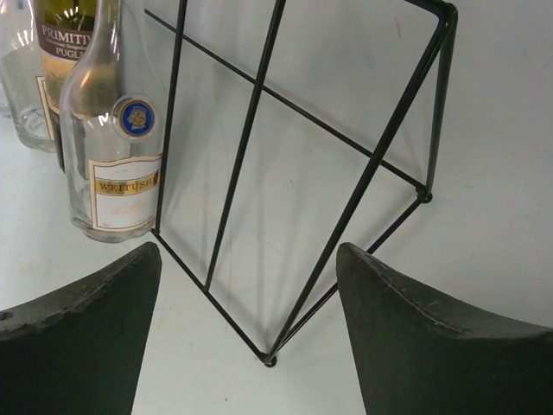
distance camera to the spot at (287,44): 42.3 cm
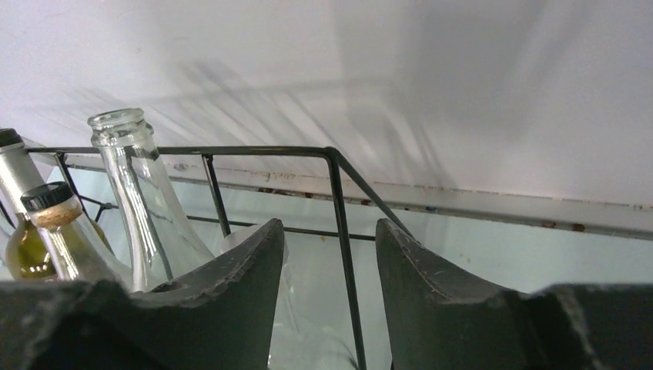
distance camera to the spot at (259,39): 19.8 cm
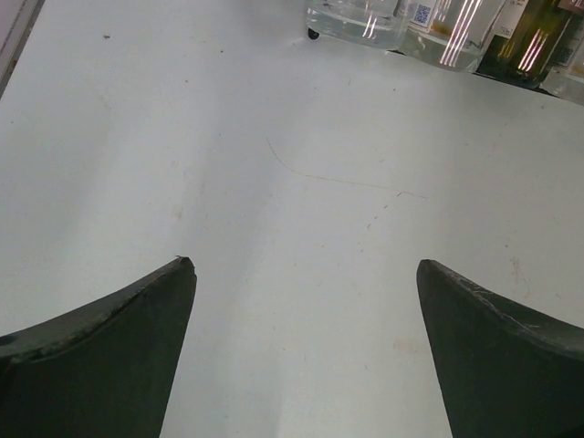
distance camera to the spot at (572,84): 37.6 cm
